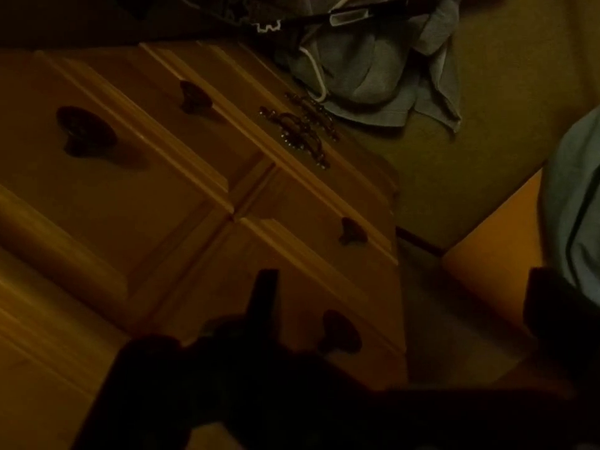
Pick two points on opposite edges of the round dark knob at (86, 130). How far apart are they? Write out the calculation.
True size ~ 2.9 cm
Endpoints: (82, 109), (93, 156)
Size in the image = sqrt((93 - 82)**2 + (156 - 109)**2) = 48 px
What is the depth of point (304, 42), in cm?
74.2
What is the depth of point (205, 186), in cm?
33.9
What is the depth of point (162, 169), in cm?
30.9
